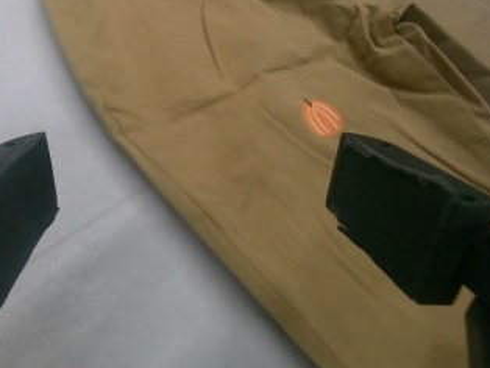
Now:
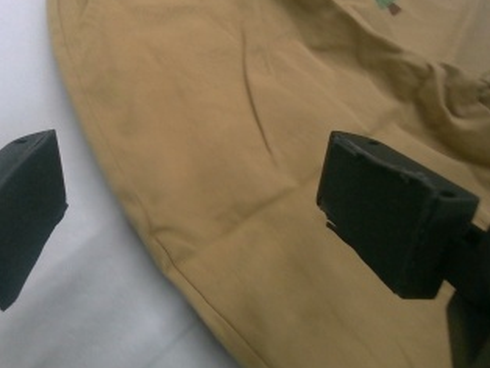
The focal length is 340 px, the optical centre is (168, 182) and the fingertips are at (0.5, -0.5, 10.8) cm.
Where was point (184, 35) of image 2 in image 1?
out of view
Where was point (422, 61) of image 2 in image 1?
[350, 4]
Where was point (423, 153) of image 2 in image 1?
[353, 79]
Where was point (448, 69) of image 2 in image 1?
[370, 8]
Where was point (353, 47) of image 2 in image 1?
out of view
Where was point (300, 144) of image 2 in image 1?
[243, 61]
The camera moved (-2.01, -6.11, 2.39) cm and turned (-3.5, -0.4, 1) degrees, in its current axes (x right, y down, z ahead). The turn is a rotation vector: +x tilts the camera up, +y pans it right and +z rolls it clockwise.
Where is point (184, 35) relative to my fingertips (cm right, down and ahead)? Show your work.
In image 1: out of view, so can't triangulate
Estimated depth ≈ 19.2 cm
Right of the camera = (x - centre x) × depth / focal length = (184 - 168) × 19.2 / 340 = 0.9 cm
Down from the camera = (y - centre y) × depth / focal length = (35 - 182) × 19.2 / 340 = -8.3 cm
From the fingertips = (right, down, depth) - fingertips = (0.9, -8.3, 19.2) - (0.5, -0.5, 10.8) = (0.4, -7.8, 8.4) cm
Would the fingertips close on that exact spot? no
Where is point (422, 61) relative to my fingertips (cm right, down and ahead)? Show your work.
In image 1: (350, 4)
Lens distortion: small
With the camera's turn undone = (350, 4) rotated by (3.5, 0.4, -1) degrees = (356, -27)
Parallax in y = -27 - 61 = -88 px
Pixels from centre = -27 - 182 = -209 px
Depth = (focal length × move down - pixels from centre × move ahead) / parallax = (340 × (-6.11) - (-209) × 2.39) / (-88) = (-2077.4 - (-499.51)) / (-88) = -1577.89 / (-88) = 17.9 cm
Right of the camera ≈ 13.5 cm
Down from the camera ≈ -6.5 cm
From the fingertips = (right, down, depth) - fingertips = (13.5, -6.5, 17.9) - (0.5, -0.5, 10.8) = (13.0, -6.0, 7.1) cm
Would the fingertips close on that exact spot? no
